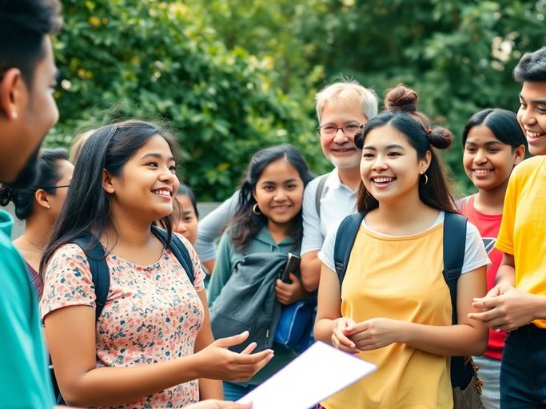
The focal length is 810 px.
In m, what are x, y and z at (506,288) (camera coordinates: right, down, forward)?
(0.93, 0.34, 3.19)

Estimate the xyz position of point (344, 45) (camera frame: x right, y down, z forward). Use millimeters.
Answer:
(1231, -2746, 13949)

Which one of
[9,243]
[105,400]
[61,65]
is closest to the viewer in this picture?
[9,243]

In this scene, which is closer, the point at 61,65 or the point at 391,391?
the point at 391,391

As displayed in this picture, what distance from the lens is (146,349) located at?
293cm

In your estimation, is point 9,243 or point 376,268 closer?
point 9,243

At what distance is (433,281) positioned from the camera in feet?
11.0

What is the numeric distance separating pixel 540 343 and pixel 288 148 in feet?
6.49

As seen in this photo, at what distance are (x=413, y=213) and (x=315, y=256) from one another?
2.36ft

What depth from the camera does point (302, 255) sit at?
13.7ft

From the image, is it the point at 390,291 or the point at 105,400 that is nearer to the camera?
the point at 105,400

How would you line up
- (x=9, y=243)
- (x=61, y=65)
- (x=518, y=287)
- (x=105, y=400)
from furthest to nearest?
(x=61, y=65)
(x=518, y=287)
(x=105, y=400)
(x=9, y=243)

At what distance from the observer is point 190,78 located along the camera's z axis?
811cm

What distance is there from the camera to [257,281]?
4194 mm

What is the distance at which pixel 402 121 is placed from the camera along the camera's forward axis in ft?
12.1

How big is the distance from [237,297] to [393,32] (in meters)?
9.51

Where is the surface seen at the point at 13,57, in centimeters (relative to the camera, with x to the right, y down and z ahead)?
(-48, -27, 154)

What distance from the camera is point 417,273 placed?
339cm

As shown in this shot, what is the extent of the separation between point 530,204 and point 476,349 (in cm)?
65

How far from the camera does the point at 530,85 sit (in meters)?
3.35

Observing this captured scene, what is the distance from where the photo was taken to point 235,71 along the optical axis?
809 cm

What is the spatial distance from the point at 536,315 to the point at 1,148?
217cm

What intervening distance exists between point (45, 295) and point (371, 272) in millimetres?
1348
